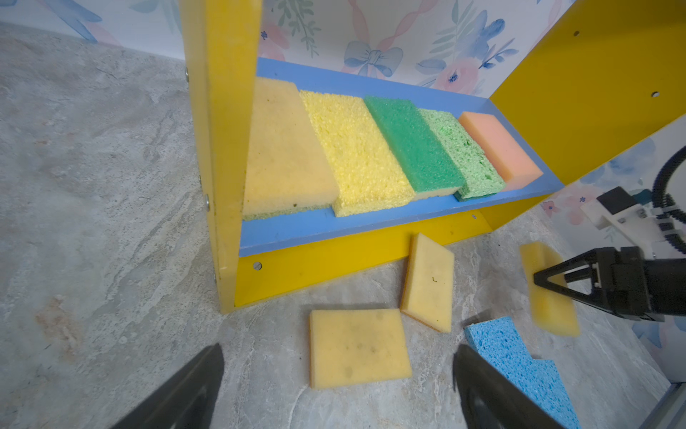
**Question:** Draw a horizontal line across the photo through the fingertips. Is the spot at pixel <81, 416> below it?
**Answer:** Yes.

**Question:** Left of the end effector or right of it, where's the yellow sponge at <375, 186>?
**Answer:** Right.

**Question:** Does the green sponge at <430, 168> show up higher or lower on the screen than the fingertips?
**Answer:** Higher.

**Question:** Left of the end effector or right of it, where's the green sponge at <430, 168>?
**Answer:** Right.

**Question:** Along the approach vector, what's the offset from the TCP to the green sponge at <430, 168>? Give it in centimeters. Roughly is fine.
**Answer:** 16 centimeters.

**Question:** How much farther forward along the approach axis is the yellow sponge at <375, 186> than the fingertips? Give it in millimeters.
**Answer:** 122 millimeters.

